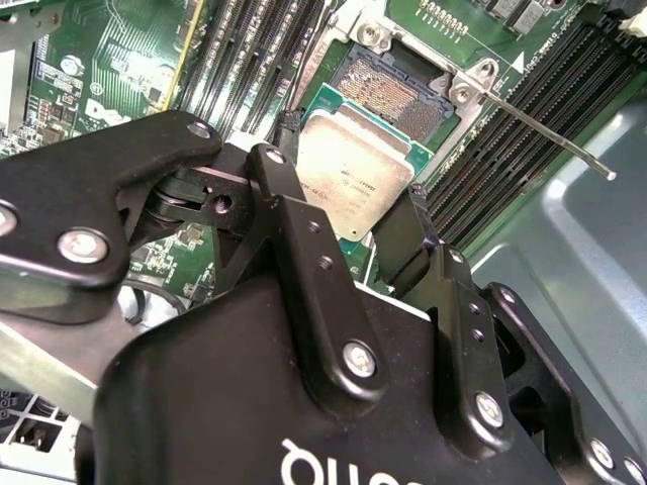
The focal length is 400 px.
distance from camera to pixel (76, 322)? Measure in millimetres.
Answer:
64 millimetres from the camera.
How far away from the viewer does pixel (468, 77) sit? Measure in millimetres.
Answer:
Pixel (468, 77) sits about 159 millimetres away.
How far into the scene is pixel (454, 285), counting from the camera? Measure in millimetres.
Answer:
Estimated at 108 millimetres.
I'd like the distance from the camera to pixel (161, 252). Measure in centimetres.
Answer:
Pixel (161, 252) sits about 21.8 centimetres away.
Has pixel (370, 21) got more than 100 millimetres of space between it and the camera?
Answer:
yes
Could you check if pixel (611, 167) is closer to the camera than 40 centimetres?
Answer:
yes
